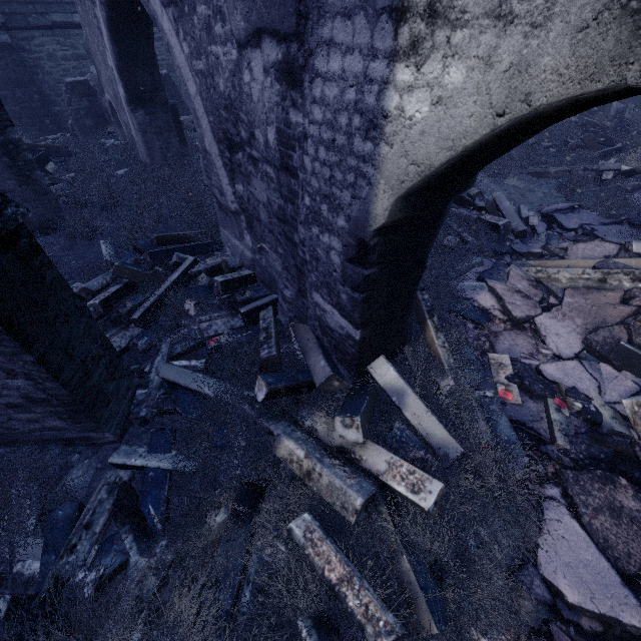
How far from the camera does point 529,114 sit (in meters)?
1.21

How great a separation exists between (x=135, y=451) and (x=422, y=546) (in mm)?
2572

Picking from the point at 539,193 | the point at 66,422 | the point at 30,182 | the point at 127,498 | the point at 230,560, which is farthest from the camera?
the point at 539,193

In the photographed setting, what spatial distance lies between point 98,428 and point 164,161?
7140 mm

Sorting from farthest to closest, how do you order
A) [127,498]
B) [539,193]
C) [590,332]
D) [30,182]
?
[539,193] → [30,182] → [590,332] → [127,498]

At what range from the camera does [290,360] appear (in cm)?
345

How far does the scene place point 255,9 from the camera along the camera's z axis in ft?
7.01

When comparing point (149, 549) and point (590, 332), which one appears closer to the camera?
point (149, 549)

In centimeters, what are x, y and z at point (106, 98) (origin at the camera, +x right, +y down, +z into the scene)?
(-615, -638, 921)

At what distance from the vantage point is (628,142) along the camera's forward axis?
9.42 meters

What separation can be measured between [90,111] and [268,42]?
1121 centimetres

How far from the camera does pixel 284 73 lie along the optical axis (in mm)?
2178

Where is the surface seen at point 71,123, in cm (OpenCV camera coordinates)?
(-767, -607, 988)

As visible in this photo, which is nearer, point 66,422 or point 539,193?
point 66,422

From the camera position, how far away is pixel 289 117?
235cm

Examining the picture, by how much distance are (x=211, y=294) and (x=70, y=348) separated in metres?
2.06

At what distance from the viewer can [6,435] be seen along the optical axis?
2973 millimetres

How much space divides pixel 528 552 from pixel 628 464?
4.43 ft

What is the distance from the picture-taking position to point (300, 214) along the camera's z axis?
9.17 feet

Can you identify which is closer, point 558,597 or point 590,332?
point 558,597

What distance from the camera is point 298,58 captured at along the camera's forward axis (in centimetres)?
202

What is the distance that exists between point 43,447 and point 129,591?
69.8 inches

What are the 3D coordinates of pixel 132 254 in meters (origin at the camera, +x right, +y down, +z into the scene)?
(-3.18, -1.11, 5.43)
